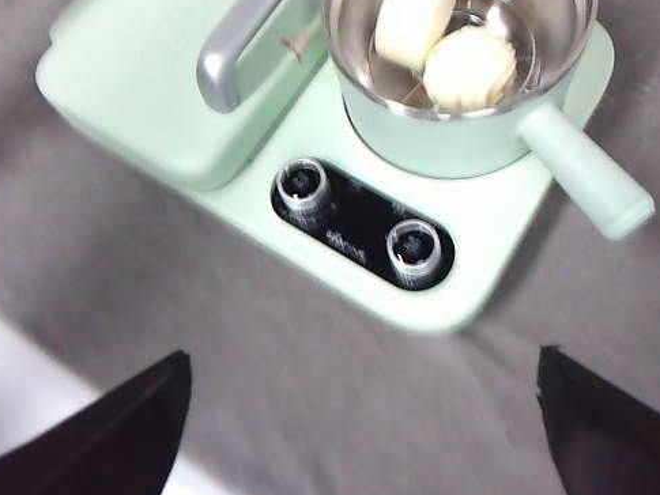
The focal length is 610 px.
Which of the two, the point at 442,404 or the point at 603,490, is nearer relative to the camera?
the point at 603,490

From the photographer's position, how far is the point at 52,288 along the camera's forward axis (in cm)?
48.5

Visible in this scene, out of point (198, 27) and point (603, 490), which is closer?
point (603, 490)

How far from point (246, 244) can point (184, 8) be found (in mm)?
175

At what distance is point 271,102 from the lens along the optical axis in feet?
1.369

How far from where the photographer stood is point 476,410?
0.409m

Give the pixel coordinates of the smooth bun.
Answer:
(410, 15)

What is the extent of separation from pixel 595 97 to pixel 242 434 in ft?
1.091

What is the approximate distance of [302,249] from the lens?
0.405 meters

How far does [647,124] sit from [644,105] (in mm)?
16

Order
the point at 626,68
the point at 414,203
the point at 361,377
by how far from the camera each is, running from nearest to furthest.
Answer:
1. the point at 414,203
2. the point at 361,377
3. the point at 626,68

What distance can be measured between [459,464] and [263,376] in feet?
0.476

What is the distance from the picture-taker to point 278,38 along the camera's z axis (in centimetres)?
40.7

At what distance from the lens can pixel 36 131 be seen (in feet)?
1.751

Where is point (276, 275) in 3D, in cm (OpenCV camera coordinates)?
(-3.9, 2.1, 46.1)

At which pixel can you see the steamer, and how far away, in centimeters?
(451,139), 34.7 centimeters

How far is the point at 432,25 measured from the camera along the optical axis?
36.2 centimetres

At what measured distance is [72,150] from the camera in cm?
52.2

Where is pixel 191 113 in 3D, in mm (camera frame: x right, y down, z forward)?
(-92, -89, 409)

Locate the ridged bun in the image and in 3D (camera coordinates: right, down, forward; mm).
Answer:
(468, 64), at (81, -107, 351)
